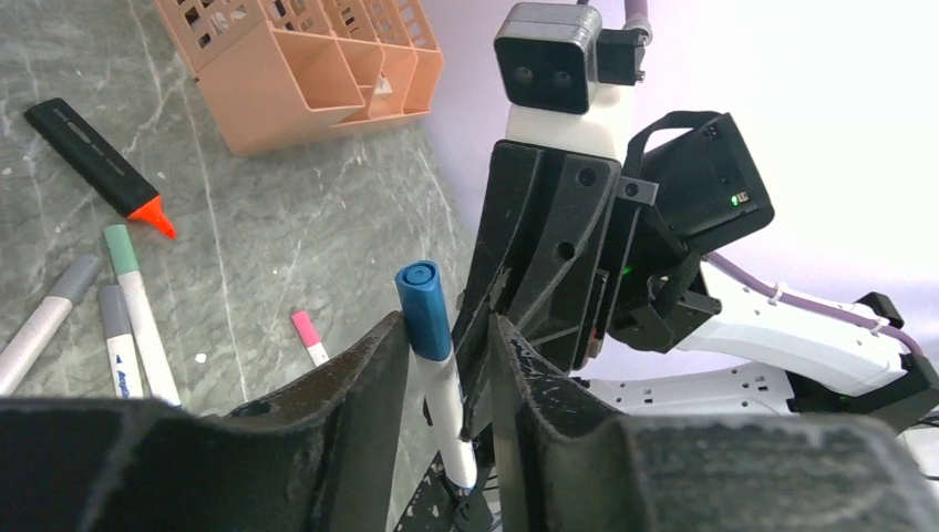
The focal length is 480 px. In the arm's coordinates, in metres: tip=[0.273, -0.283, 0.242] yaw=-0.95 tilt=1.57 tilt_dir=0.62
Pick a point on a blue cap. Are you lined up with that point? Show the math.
Blue cap: pixel (419, 277)
Where the gripper would land if lowered straight down: (79, 448)
Offset right in the picture ≈ -0.026 m, ignoring height (the point only appears right of the landing spot because of the viewpoint)
Offset up in the picture ≈ -0.001 m
Picture right, in the arm's axes = (cos(yaw), sin(yaw)) = (cos(-0.95), sin(-0.95)) = (0.582, -0.813)
Picture up, in the arm's axes = (-sin(yaw), cos(yaw)) = (0.813, 0.582)
Move = offset right * picture right + offset up * picture up = -0.026 * (0.582, -0.813) + (-0.001) * (0.813, 0.582) = (-0.016, 0.021) m
New position = tip + move = (0.273, -0.283) + (-0.016, 0.021) = (0.257, -0.262) m
Distance to move = sqrt((-0.016)^2 + 0.021^2) = 0.026 m
Lined up (within 0.02 m)? 0.026 >= 0.02, so no
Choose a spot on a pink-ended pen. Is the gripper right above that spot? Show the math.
Pink-ended pen: pixel (305, 327)
Where the gripper would land if lowered straight down: (79, 448)
Offset right in the picture ≈ 0.109 m
Offset up in the picture ≈ 0.131 m
Picture right, in the arm's axes = (cos(yaw), sin(yaw)) = (cos(-0.95), sin(-0.95)) = (0.582, -0.813)
Picture up, in the arm's axes = (-sin(yaw), cos(yaw)) = (0.813, 0.582)
Move = offset right * picture right + offset up * picture up = 0.109 * (0.582, -0.813) + 0.131 * (0.813, 0.582) = (0.170, -0.012) m
New position = tip + move = (0.273, -0.283) + (0.170, -0.012) = (0.443, -0.295) m
Distance to move = sqrt(0.170^2 + (-0.012)^2) = 0.170 m
Lined up (within 0.02 m)? 0.170 >= 0.02, so no
